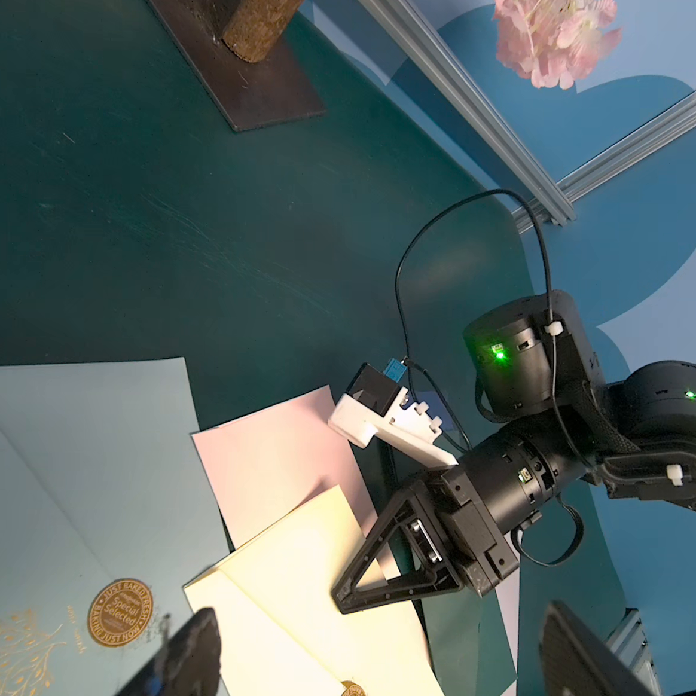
Prompt: How far does the hand have to reach forward to get level with the gold seal at (121, 607)? Reply in plain English.
Response: To be level with the gold seal at (121, 607), the gripper must still advance 55 mm.

Prompt: Horizontal alignment with the gold seal at (121, 607) requires moving which way, left or right? Reply in plain English.
Response: With respect to the fingers, the gold seal at (121, 607) is located on the left.

Prompt: What's the forward offset of the cream envelope at (284, 569) from the fingertips along the tool axis? Reply in plain English.
Response: In the gripper's forward direction, the gap from the tips to the cream envelope at (284, 569) measures 104 mm.

Prompt: What direction, left or right, puts the gripper in line with the cream envelope at (284, 569)? Reply in plain English.
Response: In this image, the cream envelope at (284, 569) sits on the gripper's left.

